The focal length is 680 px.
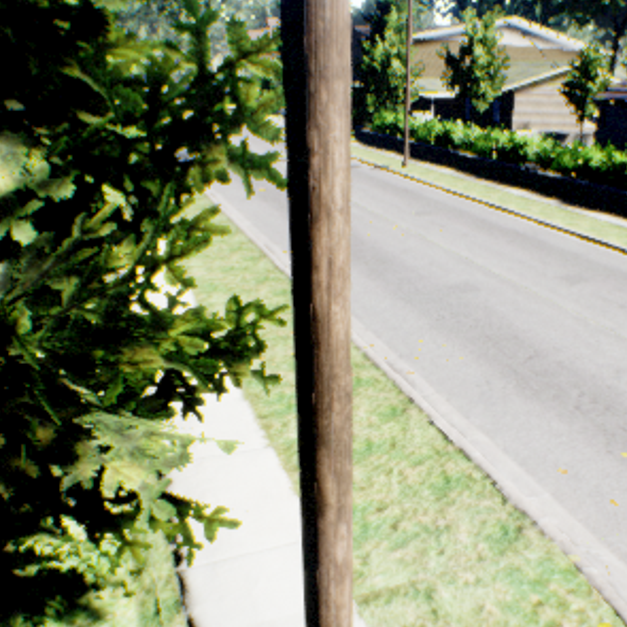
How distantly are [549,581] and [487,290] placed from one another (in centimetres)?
907

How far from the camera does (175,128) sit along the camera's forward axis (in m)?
4.12

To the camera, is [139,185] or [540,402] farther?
[540,402]

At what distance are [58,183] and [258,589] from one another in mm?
3234

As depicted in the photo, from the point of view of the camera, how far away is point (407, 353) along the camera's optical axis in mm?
10379

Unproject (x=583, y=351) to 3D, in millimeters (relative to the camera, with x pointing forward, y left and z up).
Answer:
(10303, -4332, -608)

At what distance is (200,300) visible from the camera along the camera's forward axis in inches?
498

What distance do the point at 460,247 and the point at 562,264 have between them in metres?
2.71

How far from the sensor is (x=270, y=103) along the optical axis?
4.84 metres

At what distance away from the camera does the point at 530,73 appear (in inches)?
2183

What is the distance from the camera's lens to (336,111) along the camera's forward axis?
2.23m

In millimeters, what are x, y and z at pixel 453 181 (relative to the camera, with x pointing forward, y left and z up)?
(28332, -5957, 5291)

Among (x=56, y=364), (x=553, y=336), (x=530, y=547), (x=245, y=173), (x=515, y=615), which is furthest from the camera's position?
(x=553, y=336)

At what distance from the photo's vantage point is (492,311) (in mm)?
12308

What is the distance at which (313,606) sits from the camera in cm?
283

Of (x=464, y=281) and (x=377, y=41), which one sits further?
(x=377, y=41)

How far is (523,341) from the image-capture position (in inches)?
425

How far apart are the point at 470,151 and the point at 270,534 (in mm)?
28947

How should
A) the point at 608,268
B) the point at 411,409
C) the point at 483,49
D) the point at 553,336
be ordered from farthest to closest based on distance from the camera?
the point at 483,49
the point at 608,268
the point at 553,336
the point at 411,409

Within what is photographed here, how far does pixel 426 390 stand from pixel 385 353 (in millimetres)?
1426

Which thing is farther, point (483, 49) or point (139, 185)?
point (483, 49)

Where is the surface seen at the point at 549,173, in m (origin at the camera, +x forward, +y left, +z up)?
(25.69, -9.12, 5.28)

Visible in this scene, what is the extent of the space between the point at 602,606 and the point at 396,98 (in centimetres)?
4241
